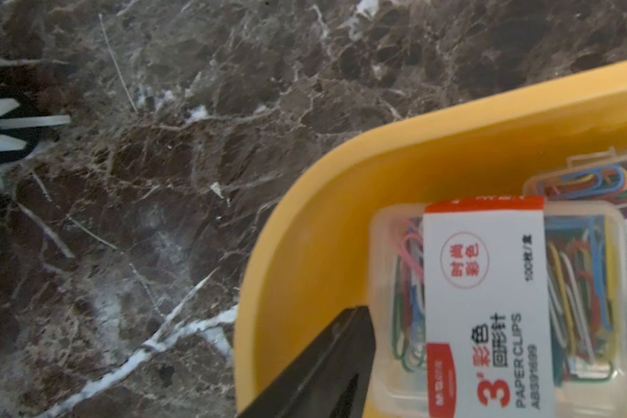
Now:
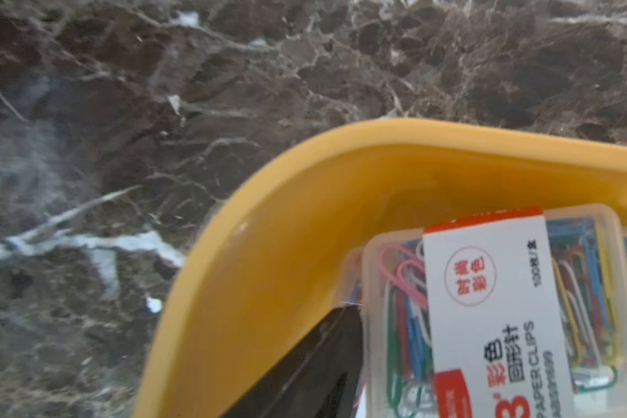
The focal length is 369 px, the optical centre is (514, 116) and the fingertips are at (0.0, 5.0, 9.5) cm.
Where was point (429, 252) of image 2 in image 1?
[427, 231]
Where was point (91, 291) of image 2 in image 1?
[217, 363]
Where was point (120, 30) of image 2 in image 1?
[153, 146]
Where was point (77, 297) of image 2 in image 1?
[208, 371]
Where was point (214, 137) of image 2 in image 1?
[258, 206]
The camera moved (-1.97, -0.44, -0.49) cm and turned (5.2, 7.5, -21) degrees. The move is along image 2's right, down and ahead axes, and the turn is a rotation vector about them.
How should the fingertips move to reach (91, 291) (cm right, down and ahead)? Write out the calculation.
In image 1: (217, 363)
Lens distortion: small, but non-square pixels can throw off triangulation
Depth by eye ~ 13.7 cm
Right of the camera ~ -15.8 cm
Down from the camera ~ 6.1 cm
Offset = (right, down, depth) - fingertips = (-15.8, 6.1, 13.7) - (0.0, 5.0, 9.5) = (-15.8, 1.1, 4.2) cm
Between the fingers? no
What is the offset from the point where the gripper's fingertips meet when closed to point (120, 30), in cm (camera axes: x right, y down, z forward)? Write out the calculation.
In image 1: (153, 146)
Lens distortion: small
Without the rotation = (153, 146) rotated by (-5.2, -7.5, 21) degrees = (57, 25)
Shift in x = 57 - 120 = -63 px
Pixels from centre = 57 - 514 = -457 px
Depth = (focal length * move right - pixels from centre * move ahead) / shift = (369 * (-1.97) - (-457) * (-0.49)) / (-63) = (-726.93 - 223.93) / (-63) = -950.86 / (-63) = 15.1 cm
Right of the camera ~ -16.2 cm
Down from the camera ~ -3.3 cm
Offset = (right, down, depth) - fingertips = (-16.2, -3.3, 15.1) - (0.0, 5.0, 9.5) = (-16.2, -8.3, 5.6) cm
Between the fingers? no
